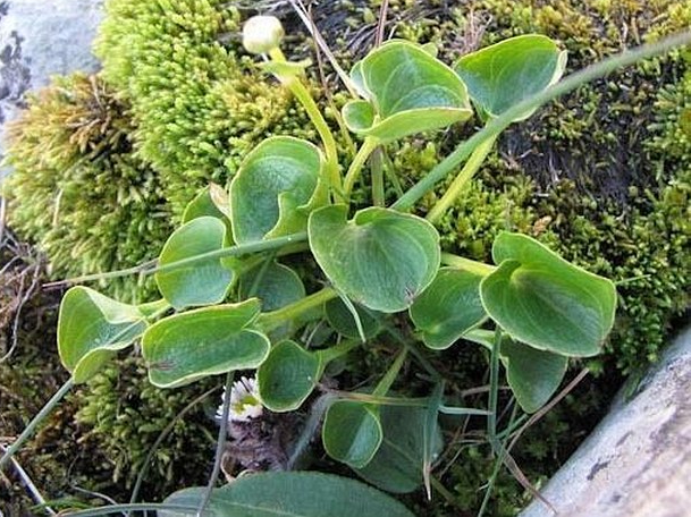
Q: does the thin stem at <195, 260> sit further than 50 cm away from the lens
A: no
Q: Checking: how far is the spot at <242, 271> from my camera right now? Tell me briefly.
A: The spot at <242, 271> sits about 27.2 cm away.
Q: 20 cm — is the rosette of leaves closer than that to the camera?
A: no
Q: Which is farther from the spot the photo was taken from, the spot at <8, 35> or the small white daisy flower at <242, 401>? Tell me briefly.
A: The spot at <8, 35>.
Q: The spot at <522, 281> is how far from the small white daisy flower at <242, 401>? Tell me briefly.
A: Close to 6.6 cm.
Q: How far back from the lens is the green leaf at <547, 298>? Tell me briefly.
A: About 25.6 cm.
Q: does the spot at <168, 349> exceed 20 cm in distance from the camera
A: yes
